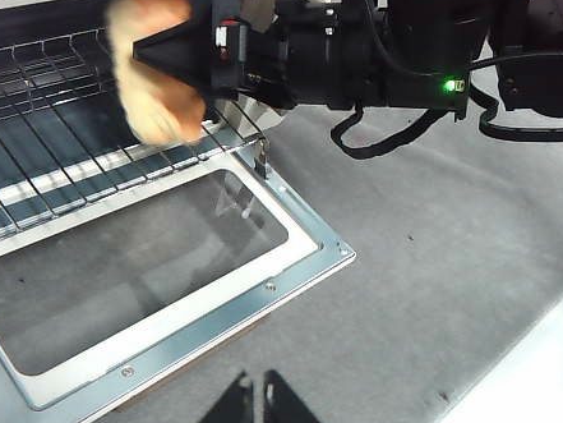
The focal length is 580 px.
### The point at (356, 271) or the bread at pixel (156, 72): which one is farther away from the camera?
the point at (356, 271)

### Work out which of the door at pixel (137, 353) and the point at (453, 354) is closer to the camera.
the door at pixel (137, 353)

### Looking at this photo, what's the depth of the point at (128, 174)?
45.0 centimetres

